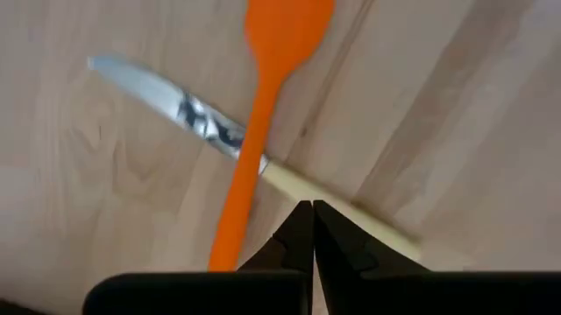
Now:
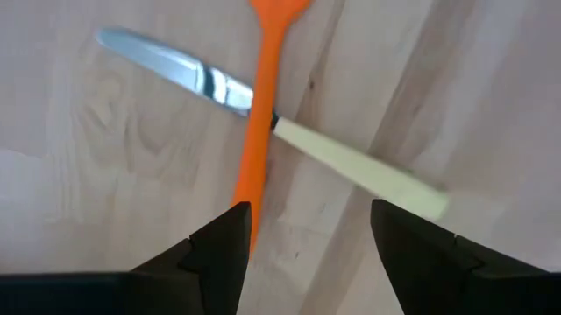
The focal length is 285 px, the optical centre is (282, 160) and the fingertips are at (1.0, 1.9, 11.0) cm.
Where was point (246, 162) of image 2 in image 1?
[231, 198]
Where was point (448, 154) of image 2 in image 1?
[428, 210]
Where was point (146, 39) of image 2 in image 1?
[142, 69]
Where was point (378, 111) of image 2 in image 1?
[366, 164]
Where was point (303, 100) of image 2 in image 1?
[294, 146]
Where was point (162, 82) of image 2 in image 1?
[153, 112]
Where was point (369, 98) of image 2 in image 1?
[359, 151]
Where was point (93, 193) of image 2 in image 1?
[77, 209]
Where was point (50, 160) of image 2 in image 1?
[36, 174]
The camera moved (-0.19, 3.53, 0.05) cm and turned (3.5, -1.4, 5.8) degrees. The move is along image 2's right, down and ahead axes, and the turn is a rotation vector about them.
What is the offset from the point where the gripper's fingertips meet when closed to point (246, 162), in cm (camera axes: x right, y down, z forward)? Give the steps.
Match in image 1: (231, 198)
Lens distortion: small
Corrected for the turn = (231, 198) rotated by (-3.5, 1.4, -5.8) degrees = (243, 220)
Disparity in y = 220 - 162 = 58 px
Pixels from centre = 220 - 160 = 60 px
Depth = (focal length · move down - pixels from centre · move ahead) / disparity = (285 · 3.53 - 60 · 0.05) / 58 = (1006.05 - 3) / 58 = 1003.05 / 58 = 17.3 cm
Right of the camera = (x - centre x) · depth / focal length = (246 - 282) · 17.3 / 285 = -2.2 cm
Down from the camera = (y - centre y) · depth / focal length = (162 - 160) · 17.3 / 285 = 0.1 cm
Offset = (right, down, depth) - fingertips = (-2.2, 0.1, 17.3) - (1.0, 1.9, 11.0) = (-3.2, -1.8, 6.3) cm
Is that point where the fingertips would close? no
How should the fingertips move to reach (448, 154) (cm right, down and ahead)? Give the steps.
Match in image 1: (428, 210)
Lens distortion: small
Corrected for the turn = (428, 210) rotated by (-3.5, 1.4, -5.8) degrees = (444, 213)
Disparity in y = 213 - 154 = 59 px
Pixels from centre = 213 - 160 = 53 px
Depth = (focal length · move down - pixels from centre · move ahead) / disparity = (285 · 3.53 - 53 · 0.05) / 59 = (1006.05 - 2.65) / 59 = 1003.4 / 59 = 17.0 cm
Right of the camera = (x - centre x) · depth / focal length = (448 - 282) · 17.0 / 285 = 9.9 cm
Down from the camera = (y - centre y) · depth / focal length = (154 - 160) · 17.0 / 285 = -0.4 cm
Offset = (right, down, depth) - fingertips = (9.9, -0.4, 17.0) - (1.0, 1.9, 11.0) = (8.9, -2.3, 6.0) cm
Is that point where the fingertips would close? no
